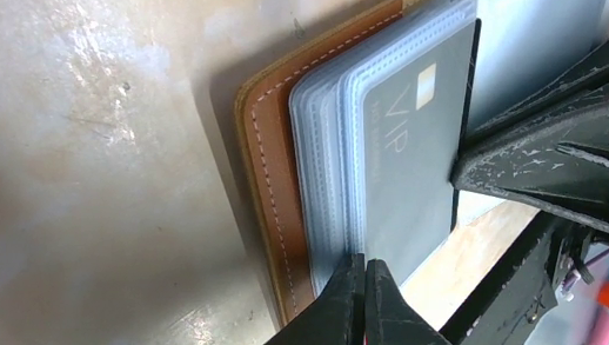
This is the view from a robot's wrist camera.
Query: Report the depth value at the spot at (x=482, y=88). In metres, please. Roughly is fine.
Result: 0.16 meters
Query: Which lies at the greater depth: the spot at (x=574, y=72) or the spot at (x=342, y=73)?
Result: the spot at (x=574, y=72)
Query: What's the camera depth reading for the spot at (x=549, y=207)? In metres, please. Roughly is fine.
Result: 0.18 meters
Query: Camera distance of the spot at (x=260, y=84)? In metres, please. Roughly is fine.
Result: 0.11 meters
